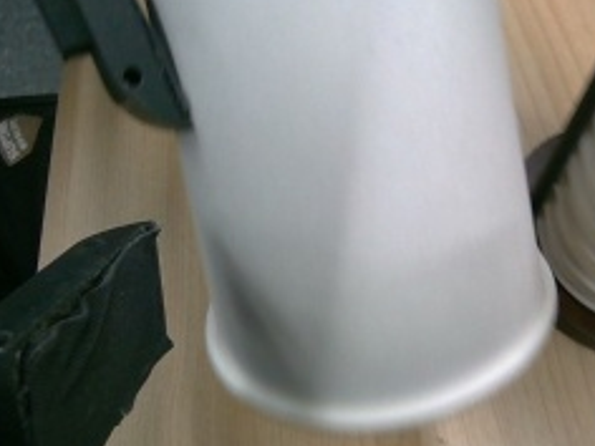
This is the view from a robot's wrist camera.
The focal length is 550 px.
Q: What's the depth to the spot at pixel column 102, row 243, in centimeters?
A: It's about 8.0 centimeters away.
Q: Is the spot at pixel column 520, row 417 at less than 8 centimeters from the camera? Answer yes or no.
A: No
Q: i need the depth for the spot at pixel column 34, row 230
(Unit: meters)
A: 0.281 meters from the camera.
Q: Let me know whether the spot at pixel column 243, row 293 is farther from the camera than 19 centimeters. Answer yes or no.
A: No
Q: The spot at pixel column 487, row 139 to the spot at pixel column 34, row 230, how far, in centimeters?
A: It comes to 24.9 centimeters.
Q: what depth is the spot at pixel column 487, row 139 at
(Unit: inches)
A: About 3.6 inches.
